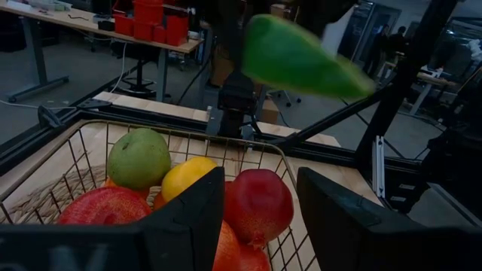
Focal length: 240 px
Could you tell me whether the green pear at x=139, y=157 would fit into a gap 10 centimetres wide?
yes

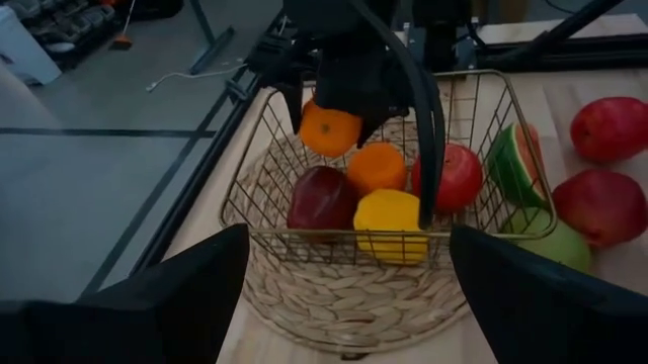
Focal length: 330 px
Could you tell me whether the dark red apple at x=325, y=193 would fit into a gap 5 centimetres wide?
no

